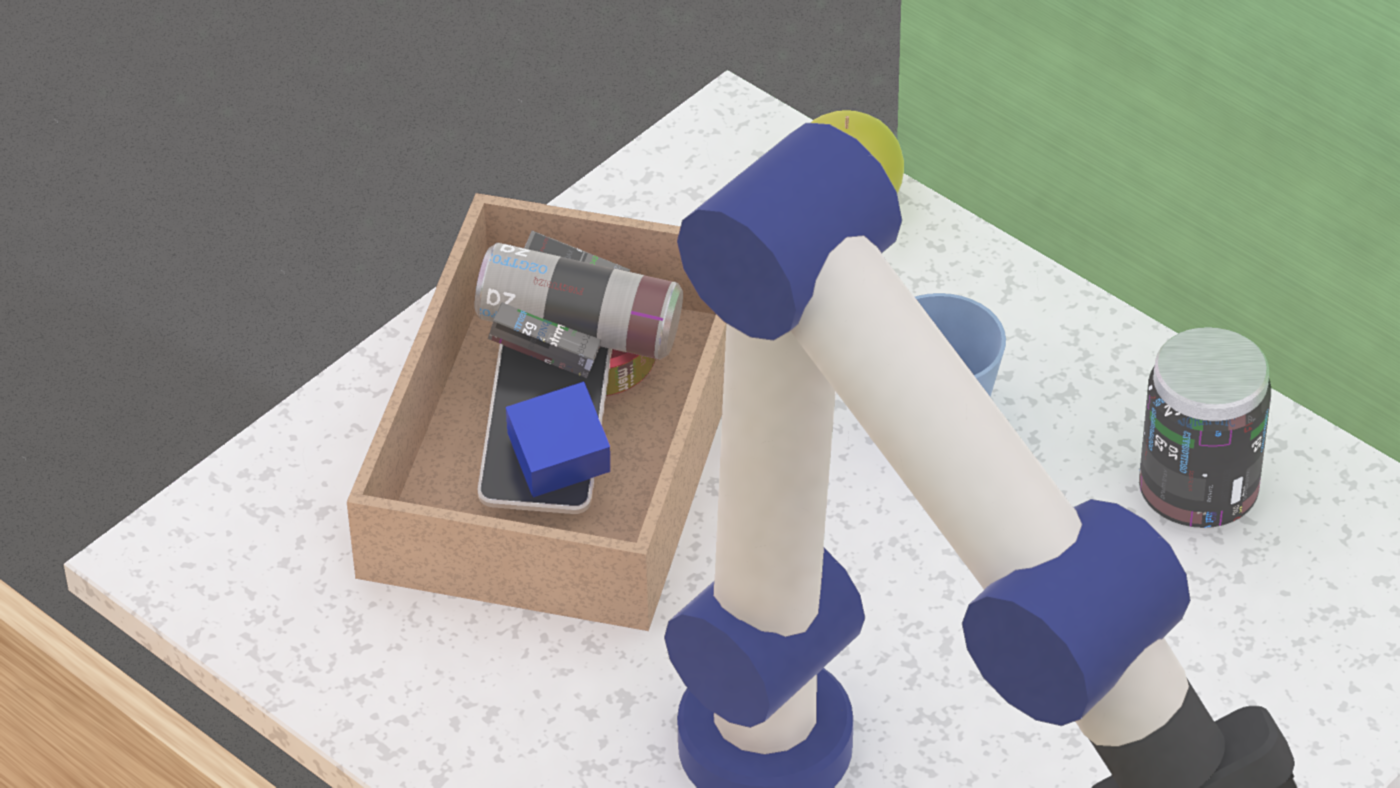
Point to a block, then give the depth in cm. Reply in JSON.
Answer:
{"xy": [558, 439], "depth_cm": 260.8}

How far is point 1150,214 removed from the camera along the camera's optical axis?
3071mm

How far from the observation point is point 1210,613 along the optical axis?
2.586m

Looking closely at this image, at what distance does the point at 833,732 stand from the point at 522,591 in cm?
24.1

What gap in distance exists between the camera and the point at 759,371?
2.214m

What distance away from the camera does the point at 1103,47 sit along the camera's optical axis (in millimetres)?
2999

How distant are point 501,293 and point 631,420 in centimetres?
13.0

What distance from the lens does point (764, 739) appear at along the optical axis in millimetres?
2455

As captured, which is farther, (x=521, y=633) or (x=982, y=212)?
(x=982, y=212)

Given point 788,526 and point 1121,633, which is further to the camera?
point 788,526

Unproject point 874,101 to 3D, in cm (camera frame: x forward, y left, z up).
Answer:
(432.9, -19.0, 31.9)

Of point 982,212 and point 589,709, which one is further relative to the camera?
point 982,212

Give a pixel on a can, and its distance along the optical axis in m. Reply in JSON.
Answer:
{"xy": [582, 298], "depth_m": 2.660}

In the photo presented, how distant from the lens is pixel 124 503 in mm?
3929

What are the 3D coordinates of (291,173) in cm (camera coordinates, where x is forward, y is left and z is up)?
(426.2, 43.9, 23.7)

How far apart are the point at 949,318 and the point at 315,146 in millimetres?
1715

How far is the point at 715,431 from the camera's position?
2704 mm

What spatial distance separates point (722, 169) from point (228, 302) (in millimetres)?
1336

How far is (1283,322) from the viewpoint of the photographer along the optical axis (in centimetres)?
303.3
